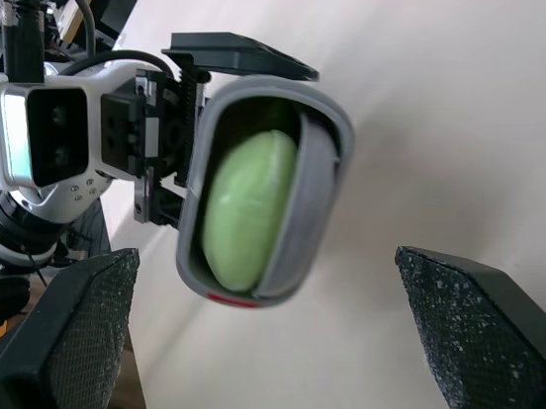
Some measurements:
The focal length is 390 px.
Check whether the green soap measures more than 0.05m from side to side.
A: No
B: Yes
A
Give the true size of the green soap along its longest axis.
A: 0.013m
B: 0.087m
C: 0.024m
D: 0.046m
D
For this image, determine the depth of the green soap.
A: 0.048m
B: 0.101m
B
